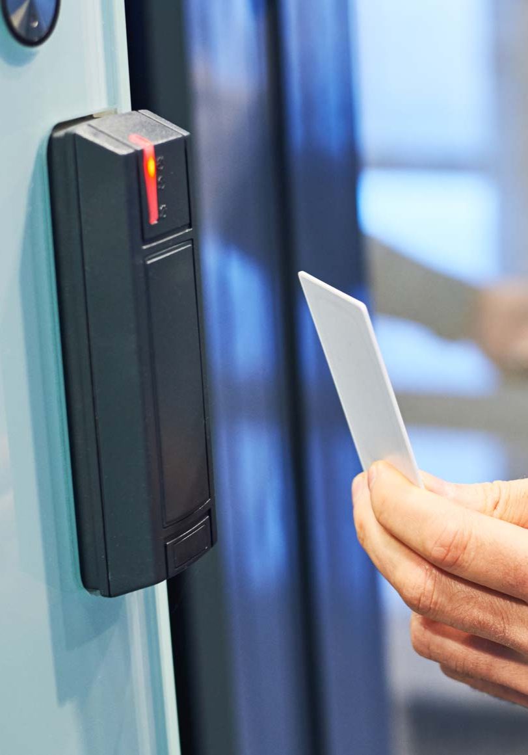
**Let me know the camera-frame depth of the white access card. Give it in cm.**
about 45.7 cm

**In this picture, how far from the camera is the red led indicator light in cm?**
about 39.9 cm

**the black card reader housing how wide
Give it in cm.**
about 3.9 cm

